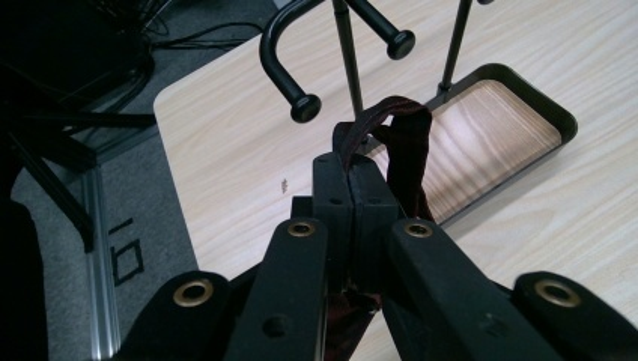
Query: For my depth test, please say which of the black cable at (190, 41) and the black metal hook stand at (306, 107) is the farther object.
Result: black cable
